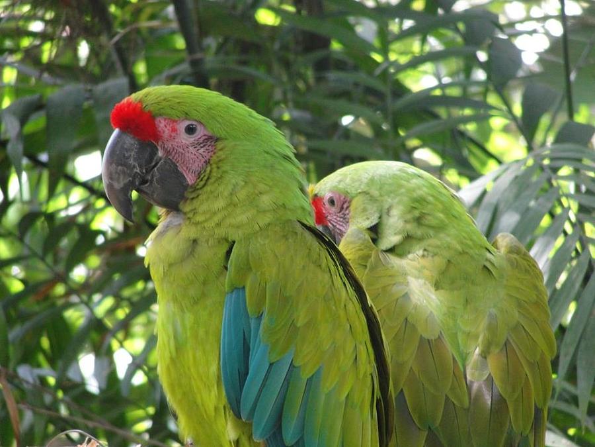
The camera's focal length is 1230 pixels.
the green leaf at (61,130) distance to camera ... 131.8 centimeters
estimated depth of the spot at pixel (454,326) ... 113.3 centimeters
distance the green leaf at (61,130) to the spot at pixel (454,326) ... 48.0 centimeters
